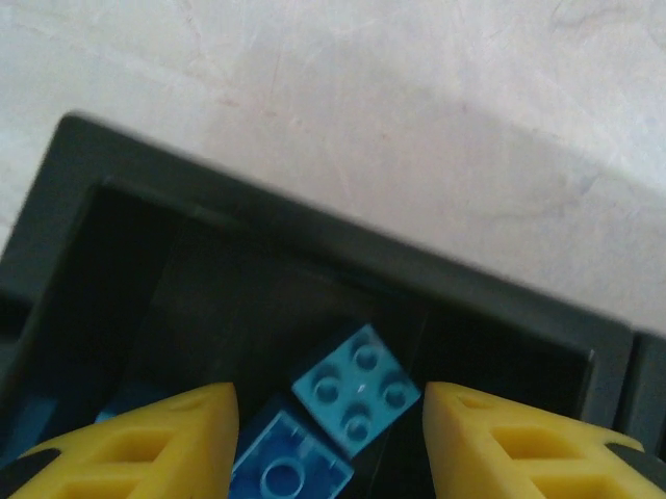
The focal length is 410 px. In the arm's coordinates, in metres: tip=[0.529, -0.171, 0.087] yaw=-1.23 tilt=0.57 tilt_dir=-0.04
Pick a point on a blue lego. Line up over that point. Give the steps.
Blue lego: pixel (357, 390)
Going straight down, the gripper lands at: (303, 371)
Error right in the picture ≈ 0.018 m
Error up in the picture ≈ -0.007 m
Picture right, in the arm's axes = (cos(yaw), sin(yaw)) = (cos(-1.23), sin(-1.23)) = (0.334, -0.942)
Picture up, in the arm's axes = (-sin(yaw), cos(yaw)) = (0.942, 0.334)
Move = error right × picture right + error up × picture up = 0.018 × (0.334, -0.942) + (-0.007) × (0.942, 0.334) = (-0.001, -0.019) m
Target = tip + move = (0.529, -0.171) + (-0.001, -0.019) = (0.528, -0.190) m
Distance to move = √((-0.001)² + (-0.019)²) = 0.019 m
Lined up already (within 0.02 m)? 0.019 < 0.02, so yes
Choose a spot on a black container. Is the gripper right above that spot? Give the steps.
Black container: pixel (174, 276)
Going straight down, the gripper lands at: (303, 371)
Error right in the picture ≈ -0.042 m
Error up in the picture ≈ 0.030 m
Picture right, in the arm's axes = (cos(yaw), sin(yaw)) = (cos(-1.23), sin(-1.23)) = (0.334, -0.942)
Picture up, in the arm's axes = (-sin(yaw), cos(yaw)) = (0.942, 0.334)
Move = error right × picture right + error up × picture up = -0.042 × (0.334, -0.942) + 0.030 × (0.942, 0.334) = (0.014, 0.050) m
Target = tip + move = (0.529, -0.171) + (0.014, 0.050) = (0.543, -0.121) m
Distance to move = √(0.014² + 0.050²) = 0.052 m
Lined up (within 0.02 m)? 0.052 ≥ 0.02, so no
